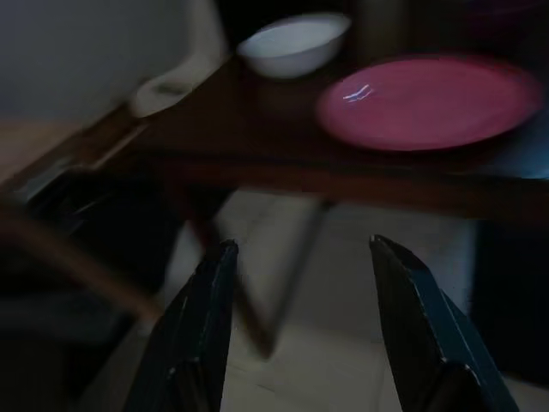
The range from the camera to the point at x=418, y=348 is 7.3 cm.
Of the point at x=324, y=349 and the point at x=426, y=354, the shallower in depth is the point at x=426, y=354.
The point at x=208, y=281 is at a depth of 8.2 cm.
Relative to the camera, the point at x=465, y=370 sits at a depth of 6.3 cm.
The point at x=356, y=366 sits 80.3 cm from the camera.
